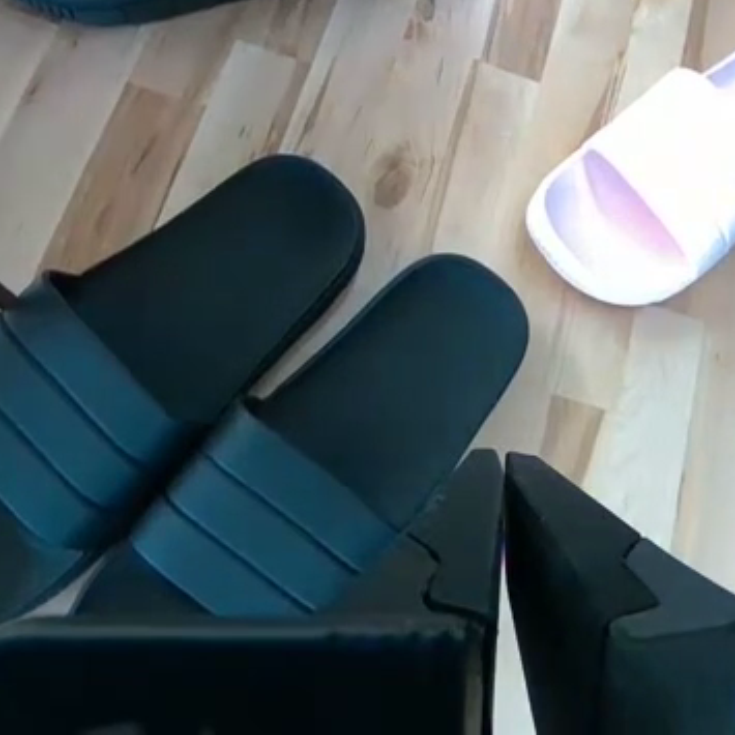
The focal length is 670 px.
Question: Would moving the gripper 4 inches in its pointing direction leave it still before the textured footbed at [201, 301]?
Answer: Yep

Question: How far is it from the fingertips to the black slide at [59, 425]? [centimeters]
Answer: About 22.0 centimeters.

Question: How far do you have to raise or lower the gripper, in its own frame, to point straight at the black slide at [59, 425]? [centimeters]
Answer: Go 5.4 centimeters down.

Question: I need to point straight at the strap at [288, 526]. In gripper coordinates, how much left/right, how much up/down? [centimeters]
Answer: The in-plane displacement from the gripper axis to the strap at [288, 526] amounts to 7.5 centimeters left and 9.5 centimeters down.

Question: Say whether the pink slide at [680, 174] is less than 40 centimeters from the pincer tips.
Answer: Yep

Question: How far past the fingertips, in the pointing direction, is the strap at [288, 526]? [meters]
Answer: Something like 0.132 meters.

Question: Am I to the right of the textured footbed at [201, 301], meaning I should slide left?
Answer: Yep

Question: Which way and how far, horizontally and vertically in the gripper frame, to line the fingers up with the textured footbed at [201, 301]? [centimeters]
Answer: Go 12.5 centimeters left and 2.0 centimeters down.

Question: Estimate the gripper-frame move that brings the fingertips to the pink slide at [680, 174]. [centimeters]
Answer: Go 10.8 centimeters right, 3.1 centimeters up and 26.8 centimeters forward.

